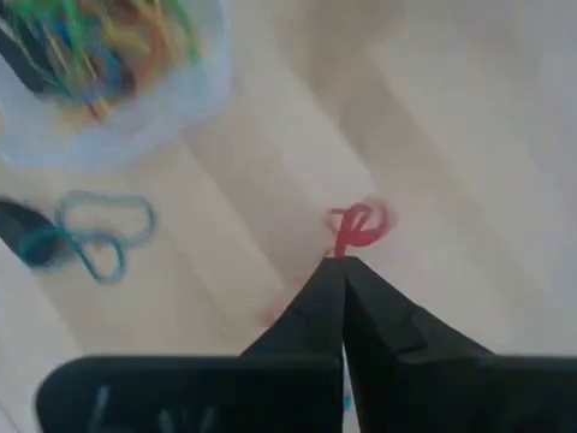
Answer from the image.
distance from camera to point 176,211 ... 10.8 inches
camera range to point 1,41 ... 9.8 inches
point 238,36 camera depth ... 11.1 inches
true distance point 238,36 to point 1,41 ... 6.0 inches
